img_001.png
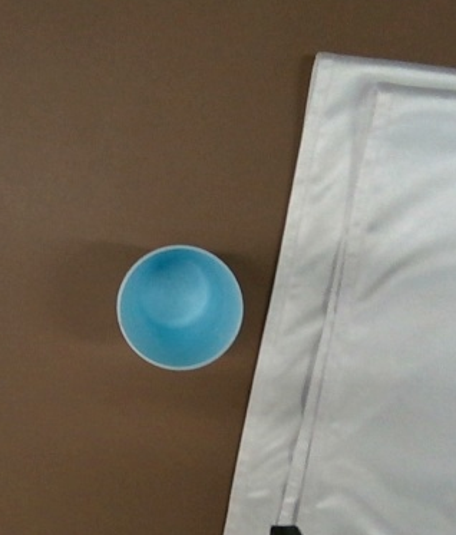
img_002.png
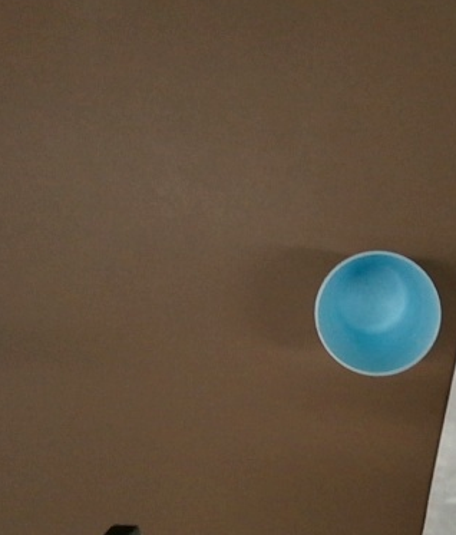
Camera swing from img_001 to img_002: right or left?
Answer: left
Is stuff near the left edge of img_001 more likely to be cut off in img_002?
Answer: no
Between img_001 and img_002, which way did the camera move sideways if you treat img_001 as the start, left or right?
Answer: left
